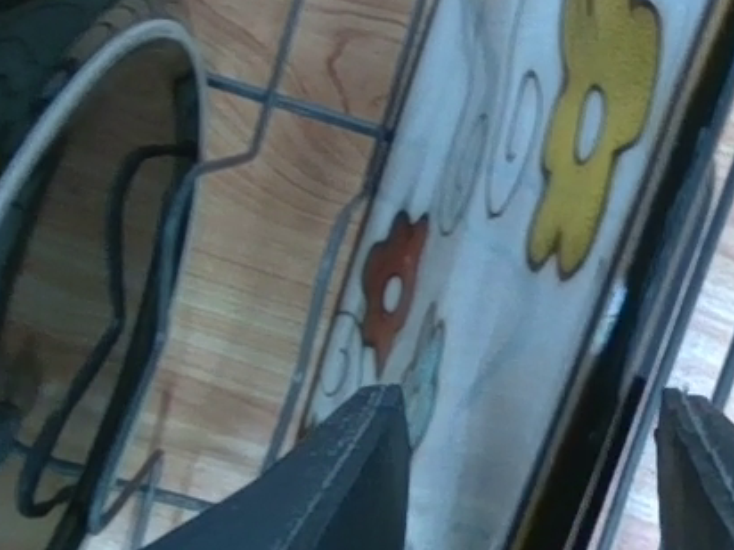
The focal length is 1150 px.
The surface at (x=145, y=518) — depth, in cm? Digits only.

33.7

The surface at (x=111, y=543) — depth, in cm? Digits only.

33.8

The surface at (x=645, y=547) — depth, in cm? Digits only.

33.0

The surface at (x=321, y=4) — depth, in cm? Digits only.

31.4

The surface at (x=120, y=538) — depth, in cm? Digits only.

33.8

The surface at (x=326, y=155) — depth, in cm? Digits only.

32.0

